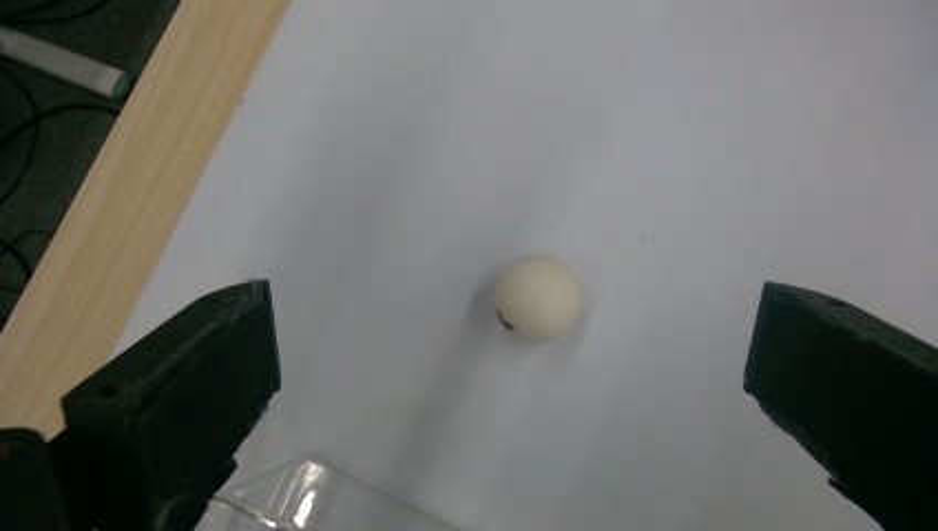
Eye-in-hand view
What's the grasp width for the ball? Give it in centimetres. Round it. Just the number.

4

